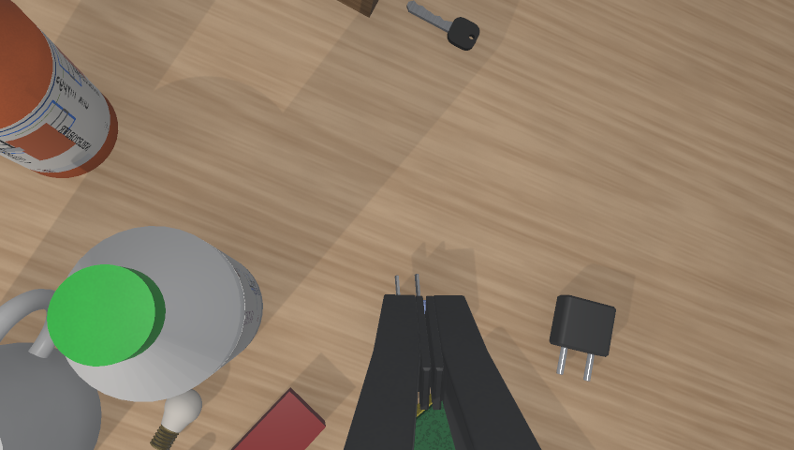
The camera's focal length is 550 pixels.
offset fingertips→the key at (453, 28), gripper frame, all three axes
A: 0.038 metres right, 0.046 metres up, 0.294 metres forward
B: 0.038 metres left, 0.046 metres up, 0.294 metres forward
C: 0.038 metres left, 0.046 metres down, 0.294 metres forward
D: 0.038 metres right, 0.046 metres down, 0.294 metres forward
A

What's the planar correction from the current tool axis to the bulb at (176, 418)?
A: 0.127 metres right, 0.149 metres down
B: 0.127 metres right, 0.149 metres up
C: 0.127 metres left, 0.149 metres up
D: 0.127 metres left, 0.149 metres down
D

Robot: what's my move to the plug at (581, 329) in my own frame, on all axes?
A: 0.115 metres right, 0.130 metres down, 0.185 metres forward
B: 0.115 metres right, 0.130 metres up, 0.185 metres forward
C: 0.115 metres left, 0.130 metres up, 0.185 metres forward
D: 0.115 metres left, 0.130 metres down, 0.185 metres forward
A

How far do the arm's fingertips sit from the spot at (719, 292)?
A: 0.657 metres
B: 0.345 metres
B

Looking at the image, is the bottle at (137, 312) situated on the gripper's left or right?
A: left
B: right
A

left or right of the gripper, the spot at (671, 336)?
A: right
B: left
A

